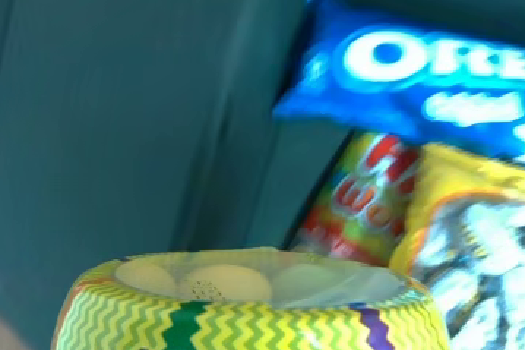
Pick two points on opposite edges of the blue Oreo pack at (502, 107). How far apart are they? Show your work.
Actual size ≈ 4.0 cm
Edge pixels: (491, 155), (517, 47)
Size in the image = √((517 - 491)² + (155 - 47)²) = 111 px
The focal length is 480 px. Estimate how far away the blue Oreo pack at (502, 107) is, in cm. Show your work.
Distance = focal length × actual size / size in the image = 480 × 4.0 / 111 = 17.3 cm
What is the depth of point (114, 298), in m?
0.065
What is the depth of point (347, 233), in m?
0.203
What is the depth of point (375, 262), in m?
0.193
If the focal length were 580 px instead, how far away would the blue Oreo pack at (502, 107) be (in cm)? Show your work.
Distance = focal length × actual size / size in the image = 580 × 4.0 / 111 = 20.9 cm
